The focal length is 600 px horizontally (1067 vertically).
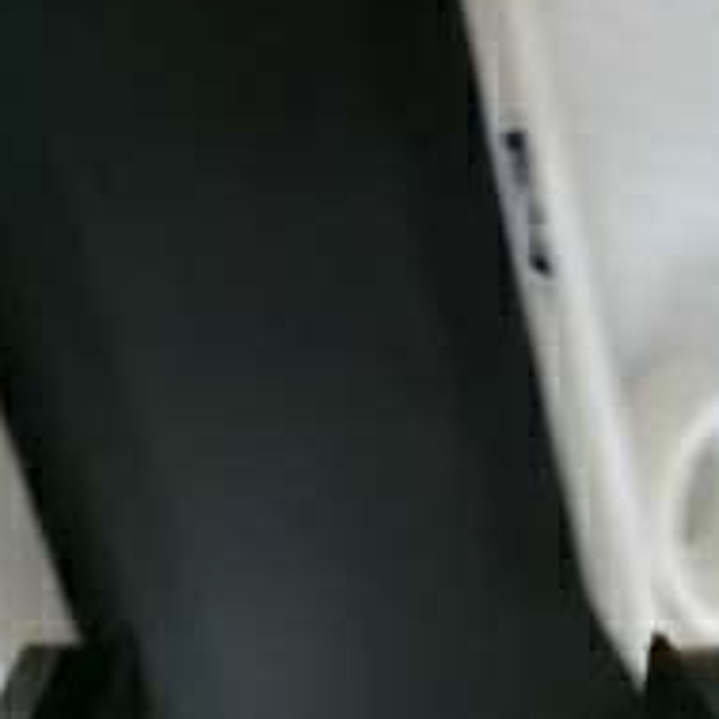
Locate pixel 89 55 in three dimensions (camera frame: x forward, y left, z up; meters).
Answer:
(0.152, 0.068, 0.043)

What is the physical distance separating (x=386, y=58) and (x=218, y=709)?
110 millimetres

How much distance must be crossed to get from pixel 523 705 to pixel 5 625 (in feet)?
0.441

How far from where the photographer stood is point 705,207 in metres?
0.155

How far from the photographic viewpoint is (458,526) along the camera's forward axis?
16.5 centimetres

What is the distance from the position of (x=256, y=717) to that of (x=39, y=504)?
0.068 m

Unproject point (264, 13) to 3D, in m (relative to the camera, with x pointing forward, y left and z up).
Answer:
(0.152, 0.024, 0.049)

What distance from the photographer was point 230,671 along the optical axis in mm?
168

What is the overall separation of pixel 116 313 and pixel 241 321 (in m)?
0.033

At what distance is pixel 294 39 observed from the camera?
152 millimetres

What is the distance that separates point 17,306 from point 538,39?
0.138 meters

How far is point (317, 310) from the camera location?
159 mm

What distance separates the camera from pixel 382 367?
0.161 metres

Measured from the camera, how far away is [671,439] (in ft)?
0.525

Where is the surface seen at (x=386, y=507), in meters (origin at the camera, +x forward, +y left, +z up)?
(0.164, -0.007, -0.023)

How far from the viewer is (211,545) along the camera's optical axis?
165 millimetres

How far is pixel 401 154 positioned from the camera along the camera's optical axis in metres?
0.156

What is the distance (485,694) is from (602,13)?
4.17 inches
